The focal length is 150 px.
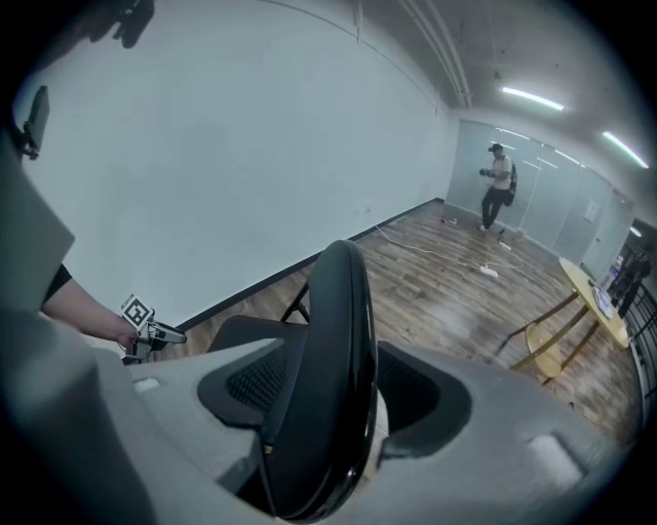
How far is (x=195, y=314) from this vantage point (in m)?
0.879

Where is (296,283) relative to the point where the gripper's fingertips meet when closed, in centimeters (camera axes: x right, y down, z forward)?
(-27.0, 11.1, 115.7)

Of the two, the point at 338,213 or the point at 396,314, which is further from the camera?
the point at 338,213

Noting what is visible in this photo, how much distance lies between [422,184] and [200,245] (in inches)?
131.56

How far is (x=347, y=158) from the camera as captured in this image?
118.3cm

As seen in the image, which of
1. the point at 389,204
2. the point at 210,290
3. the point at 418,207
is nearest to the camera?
the point at 210,290

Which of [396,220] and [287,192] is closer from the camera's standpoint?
[287,192]

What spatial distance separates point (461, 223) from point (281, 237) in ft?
10.416

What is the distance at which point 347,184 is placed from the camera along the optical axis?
1.324 meters

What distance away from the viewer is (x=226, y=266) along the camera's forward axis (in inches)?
36.51

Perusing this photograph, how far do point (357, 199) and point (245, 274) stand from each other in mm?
1253

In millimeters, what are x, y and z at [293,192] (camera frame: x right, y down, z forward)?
(-258, -508, 1024)

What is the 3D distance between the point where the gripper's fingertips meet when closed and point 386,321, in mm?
997

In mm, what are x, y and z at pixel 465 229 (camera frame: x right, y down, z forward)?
(2369, -607, 2159)

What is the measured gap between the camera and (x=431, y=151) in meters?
2.230

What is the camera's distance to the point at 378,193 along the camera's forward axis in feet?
5.561

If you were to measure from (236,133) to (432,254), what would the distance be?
78.84 inches

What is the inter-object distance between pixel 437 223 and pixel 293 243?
244.9cm

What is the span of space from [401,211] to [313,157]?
187.5 centimetres

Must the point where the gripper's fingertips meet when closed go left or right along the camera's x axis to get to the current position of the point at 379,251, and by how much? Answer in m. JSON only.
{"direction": "right", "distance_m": 0.539}

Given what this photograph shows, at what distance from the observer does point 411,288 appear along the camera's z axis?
46.56 inches

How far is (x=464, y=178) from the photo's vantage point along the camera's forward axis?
277.7 centimetres

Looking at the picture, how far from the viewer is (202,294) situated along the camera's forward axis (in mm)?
878

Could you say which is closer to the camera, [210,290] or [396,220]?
[210,290]

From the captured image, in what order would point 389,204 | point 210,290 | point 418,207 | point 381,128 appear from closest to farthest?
point 210,290 → point 381,128 → point 389,204 → point 418,207

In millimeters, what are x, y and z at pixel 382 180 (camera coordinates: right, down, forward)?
(620, -977, 1643)

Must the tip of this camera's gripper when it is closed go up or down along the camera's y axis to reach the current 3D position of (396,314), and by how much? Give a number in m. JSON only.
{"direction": "down", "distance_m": 0.299}
